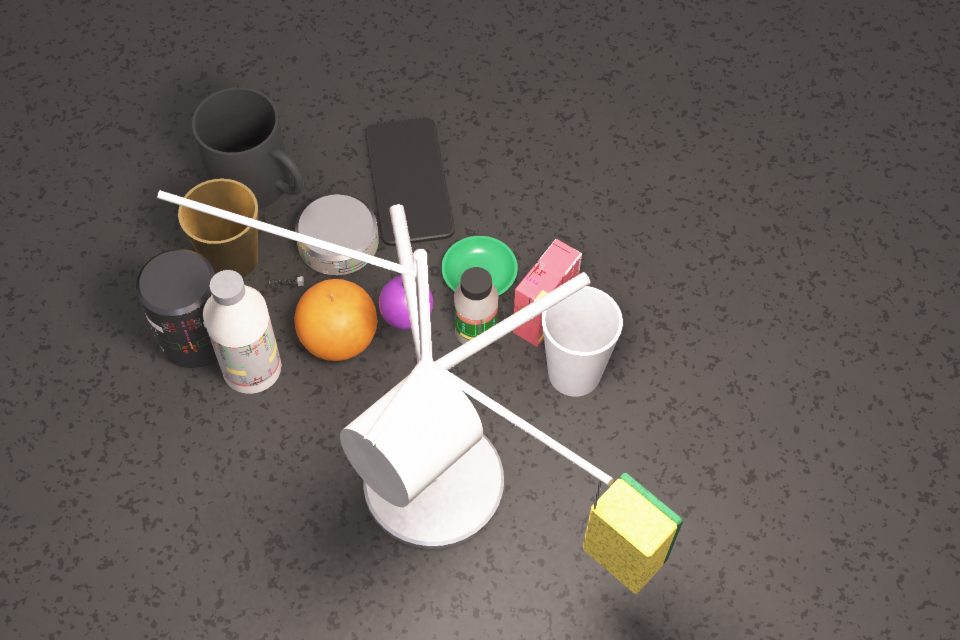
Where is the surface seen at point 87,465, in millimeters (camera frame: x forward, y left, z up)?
(1250, 375, -139)

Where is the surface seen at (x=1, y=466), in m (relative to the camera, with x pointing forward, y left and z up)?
(1.249, 0.457, -0.140)

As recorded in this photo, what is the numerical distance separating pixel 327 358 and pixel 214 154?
24.1 centimetres

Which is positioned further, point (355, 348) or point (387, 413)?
point (355, 348)

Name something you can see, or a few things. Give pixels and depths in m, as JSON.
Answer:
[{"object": "phone", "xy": [410, 179], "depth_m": 1.413}, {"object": "sponge", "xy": [631, 532], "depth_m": 0.973}]

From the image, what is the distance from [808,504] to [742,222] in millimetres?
324

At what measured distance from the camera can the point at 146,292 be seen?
1.219m

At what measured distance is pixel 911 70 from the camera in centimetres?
150.6

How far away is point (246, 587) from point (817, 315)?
629 mm

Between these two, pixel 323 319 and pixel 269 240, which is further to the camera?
pixel 269 240

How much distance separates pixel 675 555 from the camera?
3.963 feet

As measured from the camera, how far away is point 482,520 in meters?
1.209

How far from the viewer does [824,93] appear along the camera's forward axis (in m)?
1.488

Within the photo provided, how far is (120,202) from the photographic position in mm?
1405

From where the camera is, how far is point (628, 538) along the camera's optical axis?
971 mm

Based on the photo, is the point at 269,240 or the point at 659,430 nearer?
the point at 659,430

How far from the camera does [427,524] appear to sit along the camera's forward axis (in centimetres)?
120.7

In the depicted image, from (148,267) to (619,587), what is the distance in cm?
53.1
